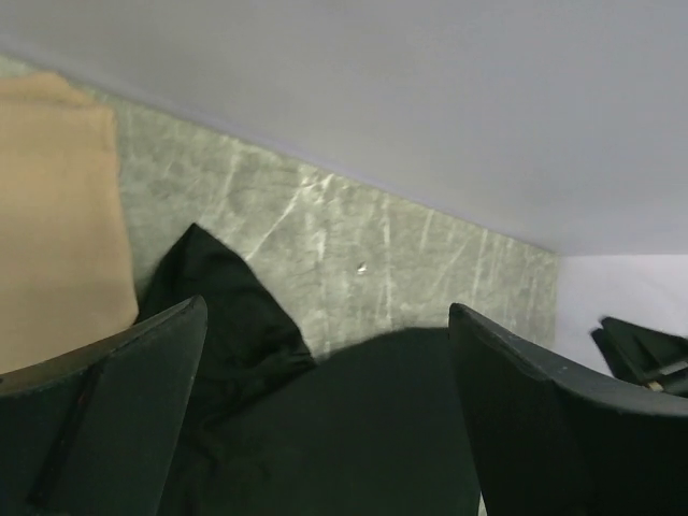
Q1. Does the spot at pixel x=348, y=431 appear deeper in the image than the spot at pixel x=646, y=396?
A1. Yes

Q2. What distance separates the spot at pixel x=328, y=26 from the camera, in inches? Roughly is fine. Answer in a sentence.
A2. The z-distance from the camera to the spot at pixel x=328, y=26 is 8 inches.

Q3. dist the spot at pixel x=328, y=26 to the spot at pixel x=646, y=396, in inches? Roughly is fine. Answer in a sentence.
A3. Measured point to point, the spot at pixel x=328, y=26 and the spot at pixel x=646, y=396 are 8 inches apart.

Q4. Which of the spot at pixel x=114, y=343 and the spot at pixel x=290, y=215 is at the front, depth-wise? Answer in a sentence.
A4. Weighing the spot at pixel x=114, y=343 against the spot at pixel x=290, y=215 for camera distance, the nearer is the spot at pixel x=114, y=343.

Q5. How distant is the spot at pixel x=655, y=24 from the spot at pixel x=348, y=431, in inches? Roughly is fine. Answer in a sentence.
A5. Taking depth into account, the spot at pixel x=348, y=431 and the spot at pixel x=655, y=24 are 15 inches apart.

